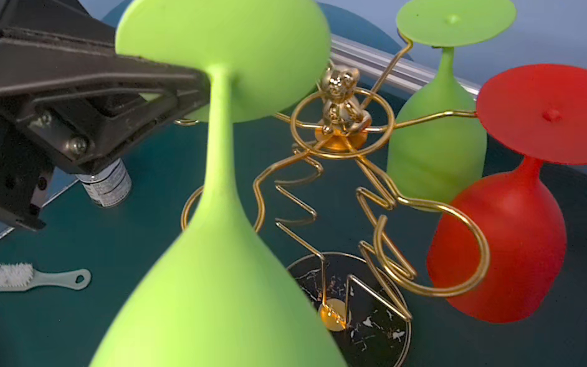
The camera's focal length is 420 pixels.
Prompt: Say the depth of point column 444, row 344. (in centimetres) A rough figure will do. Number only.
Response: 50

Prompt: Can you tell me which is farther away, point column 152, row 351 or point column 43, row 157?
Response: point column 43, row 157

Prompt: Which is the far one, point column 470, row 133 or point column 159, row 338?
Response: point column 470, row 133

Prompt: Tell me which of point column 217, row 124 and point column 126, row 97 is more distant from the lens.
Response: point column 126, row 97

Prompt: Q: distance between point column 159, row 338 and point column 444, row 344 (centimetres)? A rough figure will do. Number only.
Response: 48

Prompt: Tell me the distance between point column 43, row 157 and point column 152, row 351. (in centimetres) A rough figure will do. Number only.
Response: 13

